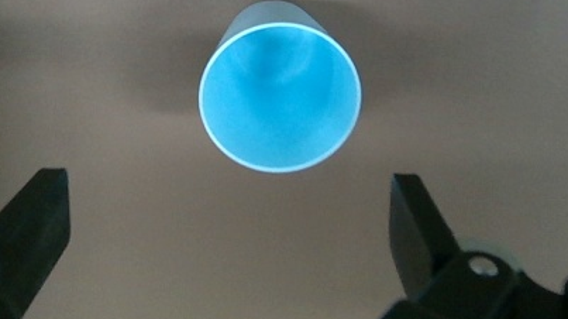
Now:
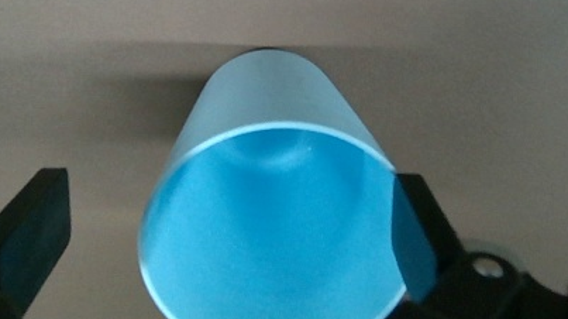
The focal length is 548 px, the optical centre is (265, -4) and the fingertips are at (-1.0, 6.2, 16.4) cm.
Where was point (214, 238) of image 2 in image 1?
[240, 115]
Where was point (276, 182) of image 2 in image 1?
[277, 89]
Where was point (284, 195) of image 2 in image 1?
[282, 96]
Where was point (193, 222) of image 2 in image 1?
[225, 100]
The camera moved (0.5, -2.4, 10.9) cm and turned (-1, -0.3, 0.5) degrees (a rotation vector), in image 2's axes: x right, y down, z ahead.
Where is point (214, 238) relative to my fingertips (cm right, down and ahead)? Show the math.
Match in image 1: (240, 115)
Lens distortion: small
With the camera's turn undone = (240, 115) rotated by (1, 0.3, -0.5) degrees = (244, 105)
Shift in y = 105 - 238 = -133 px
Pixels from centre = 105 - (-4) = 109 px
Depth = (focal length * move down - pixels from centre * move ahead) / shift = (548 * (-2.4) - 109 * 10.9) / (-133) = (-1315.2 - 1188.1) / (-133) = -2503.3 / (-133) = 18.8 cm
Right of the camera = (x - centre x) * depth / focal length = (214 - 265) * 18.8 / 548 = -1.7 cm
Down from the camera = (y - centre y) * depth / focal length = (238 - (-4)) * 18.8 / 548 = 8.3 cm
From the fingertips = (right, down, depth) - fingertips = (-1.7, 8.3, 18.8) - (-1.0, 6.2, 16.4) = (-0.7, 2.1, 2.4) cm
Would the fingertips close on that exact spot? no
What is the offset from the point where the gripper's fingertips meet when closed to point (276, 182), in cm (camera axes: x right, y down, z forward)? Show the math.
Match in image 1: (277, 89)
Lens distortion: small
With the camera's turn undone = (277, 89) rotated by (1, 0.3, -0.5) degrees = (281, 79)
Shift in y = 79 - 182 = -103 px
Pixels from centre = 79 - (-4) = 83 px
Depth = (focal length * move down - pixels from centre * move ahead) / shift = (548 * (-2.4) - 83 * 10.9) / (-103) = (-1315.2 - 904.7) / (-103) = -2219.9 / (-103) = 21.6 cm
Right of the camera = (x - centre x) * depth / focal length = (276 - 265) * 21.6 / 548 = 0.4 cm
Down from the camera = (y - centre y) * depth / focal length = (182 - (-4)) * 21.6 / 548 = 7.3 cm
From the fingertips = (right, down, depth) - fingertips = (0.4, 7.3, 21.6) - (-1.0, 6.2, 16.4) = (1.4, 1.1, 5.2) cm
Would the fingertips close on that exact spot? no
